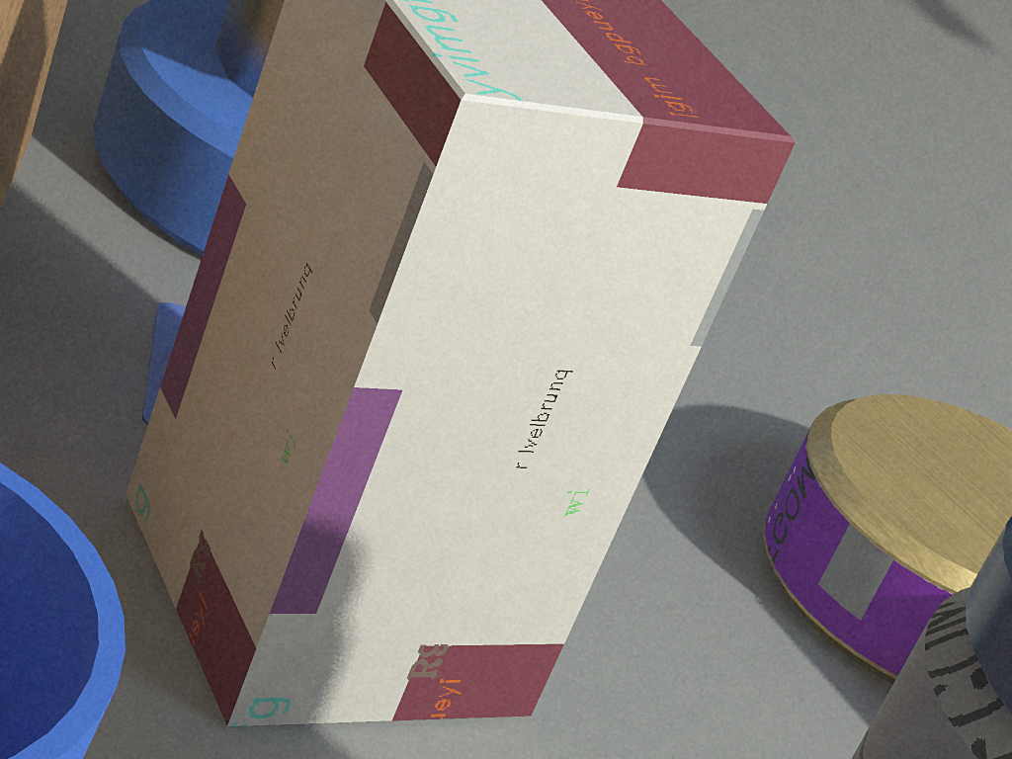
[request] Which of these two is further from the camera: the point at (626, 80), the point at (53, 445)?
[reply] the point at (53, 445)
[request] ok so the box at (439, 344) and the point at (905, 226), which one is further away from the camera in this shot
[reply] the point at (905, 226)
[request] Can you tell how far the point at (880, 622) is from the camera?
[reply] 499 millimetres
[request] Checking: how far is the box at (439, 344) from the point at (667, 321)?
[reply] 45 millimetres
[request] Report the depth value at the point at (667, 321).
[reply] 400 millimetres
